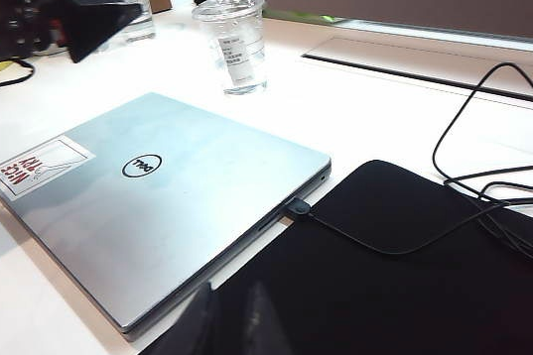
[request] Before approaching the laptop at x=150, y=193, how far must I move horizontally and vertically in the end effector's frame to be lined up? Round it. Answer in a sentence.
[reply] In the tool frame, pointing the fingers straight at the laptop at x=150, y=193 calls for a shift of 11 cm left and 19 cm down.
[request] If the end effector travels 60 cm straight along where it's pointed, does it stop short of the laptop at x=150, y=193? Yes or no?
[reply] no
